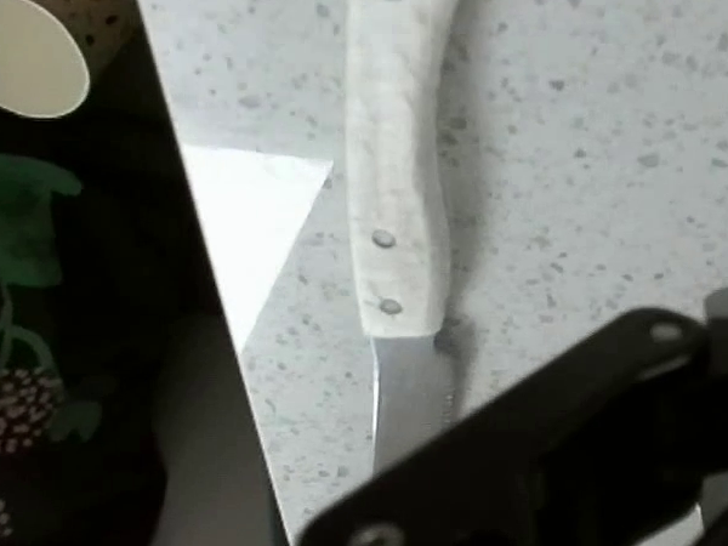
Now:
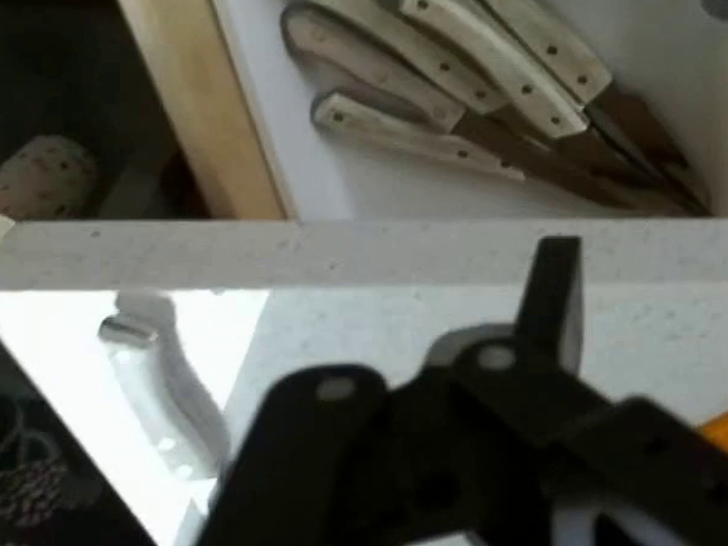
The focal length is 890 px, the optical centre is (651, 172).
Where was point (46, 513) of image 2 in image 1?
[25, 441]
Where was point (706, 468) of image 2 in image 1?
on the gripper
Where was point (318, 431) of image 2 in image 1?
on the gripper
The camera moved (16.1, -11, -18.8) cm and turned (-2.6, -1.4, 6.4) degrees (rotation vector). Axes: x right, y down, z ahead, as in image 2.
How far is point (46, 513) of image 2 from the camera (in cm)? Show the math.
In image 1: (25, 441)
Lens distortion: small
Corrected for the turn = (25, 441) rotated by (2.6, 1.4, -6.4) degrees = (96, 458)
Disparity in y = 458 − 513 = -55 px
Pixels from centre = 458 − 172 = 286 px
Depth = (focal length × move down − pixels from centre × move ahead) ÷ disparity = (890 × (-11) − 286 × (-18.8)) ÷ (-55) = (-9790 − (-5376.8)) ÷ (-55) = -4413.2 ÷ (-55) = 80.2 cm
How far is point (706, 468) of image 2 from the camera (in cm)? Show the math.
In image 1: it moves with the camera, so can't triangulate
Depth by eye ≈ 8.8 cm
